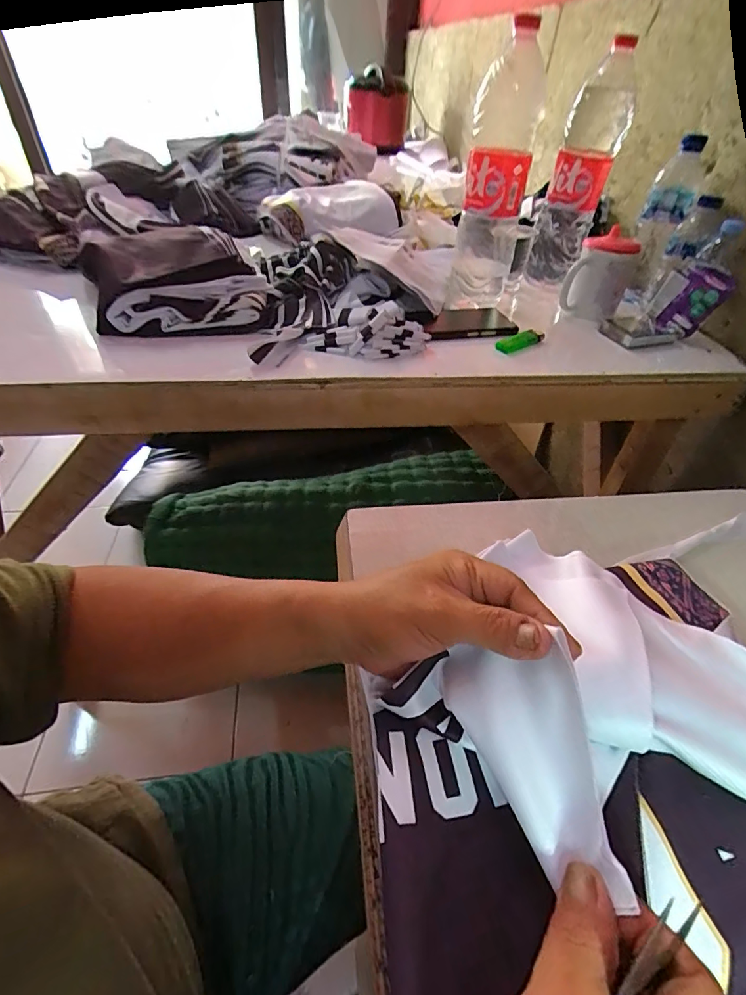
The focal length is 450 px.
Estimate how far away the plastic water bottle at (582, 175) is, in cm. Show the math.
Edge pixels: (632, 35), (537, 283)
Physical size ≈ 41.8 cm
Size in the image = √((632 − 537)² + (283 − 35)²) = 266 px
Distance from the camera = focal length × physical size ÷ size in the image = 450 × 41.8 ÷ 266 = 70.7 cm
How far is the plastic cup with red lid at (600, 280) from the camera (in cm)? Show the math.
Edge pixels: (616, 224), (569, 317)
Physical size ≈ 15.8 cm
Size in the image = √((616 − 569)² + (317 − 224)²) = 104 px
Distance from the camera = focal length × physical size ÷ size in the image = 450 × 15.8 ÷ 104 = 68.4 cm
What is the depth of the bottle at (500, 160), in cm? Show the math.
Edge pixels: (522, 14), (479, 308)
Physical size ≈ 40.8 cm
Size in the image = √((522 − 479)² + (308 − 14)²) = 297 px
Distance from the camera = focal length × physical size ÷ size in the image = 450 × 40.8 ÷ 297 = 61.8 cm
